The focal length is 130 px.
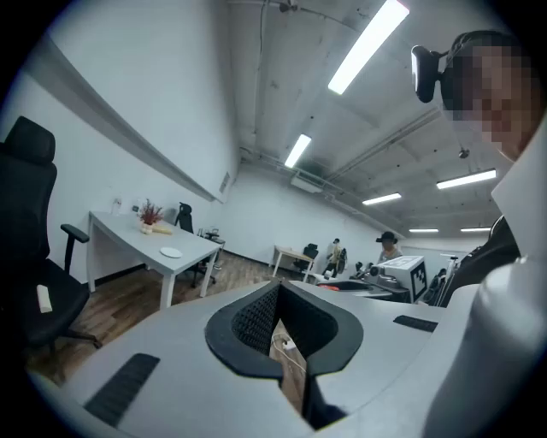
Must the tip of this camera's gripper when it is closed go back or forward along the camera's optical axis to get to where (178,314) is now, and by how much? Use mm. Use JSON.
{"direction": "back", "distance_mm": 59}

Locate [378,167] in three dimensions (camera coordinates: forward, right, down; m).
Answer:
(2.776, 2.709, -1.365)

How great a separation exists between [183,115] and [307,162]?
3.35 metres

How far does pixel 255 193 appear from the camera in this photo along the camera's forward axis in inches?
164.77

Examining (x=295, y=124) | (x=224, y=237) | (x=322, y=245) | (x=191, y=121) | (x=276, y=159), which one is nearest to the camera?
(x=191, y=121)

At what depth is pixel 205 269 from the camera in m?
1.97

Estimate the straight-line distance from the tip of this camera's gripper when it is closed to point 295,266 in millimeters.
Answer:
4403

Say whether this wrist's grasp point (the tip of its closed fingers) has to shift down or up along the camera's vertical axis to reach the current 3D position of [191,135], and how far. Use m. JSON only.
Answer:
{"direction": "up", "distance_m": 1.126}

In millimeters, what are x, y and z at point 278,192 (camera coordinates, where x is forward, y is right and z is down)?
(4309, 74, -869)

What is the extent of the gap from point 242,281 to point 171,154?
2.42 meters

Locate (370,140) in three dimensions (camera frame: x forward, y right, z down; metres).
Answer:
(2.074, 1.943, -1.605)

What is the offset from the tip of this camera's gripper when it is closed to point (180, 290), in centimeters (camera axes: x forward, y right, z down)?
(122.4, -124.9, 88.5)

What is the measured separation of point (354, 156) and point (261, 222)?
10.712ft

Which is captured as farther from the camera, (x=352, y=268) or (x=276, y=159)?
(x=352, y=268)

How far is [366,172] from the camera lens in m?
3.20

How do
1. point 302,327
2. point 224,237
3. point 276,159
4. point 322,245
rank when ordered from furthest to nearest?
1. point 322,245
2. point 224,237
3. point 276,159
4. point 302,327

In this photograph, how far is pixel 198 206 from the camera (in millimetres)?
2655

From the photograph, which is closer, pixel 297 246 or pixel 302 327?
pixel 302 327

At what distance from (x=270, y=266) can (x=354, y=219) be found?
146.10 inches

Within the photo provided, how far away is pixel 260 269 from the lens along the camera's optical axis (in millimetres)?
3493

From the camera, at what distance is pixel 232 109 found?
194.7cm

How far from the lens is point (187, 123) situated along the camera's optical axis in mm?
1154

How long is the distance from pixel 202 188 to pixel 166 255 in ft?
6.62

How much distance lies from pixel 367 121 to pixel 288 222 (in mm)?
3439

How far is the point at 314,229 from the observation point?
4438 millimetres

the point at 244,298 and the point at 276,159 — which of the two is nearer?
the point at 244,298

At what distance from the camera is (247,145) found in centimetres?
326.2
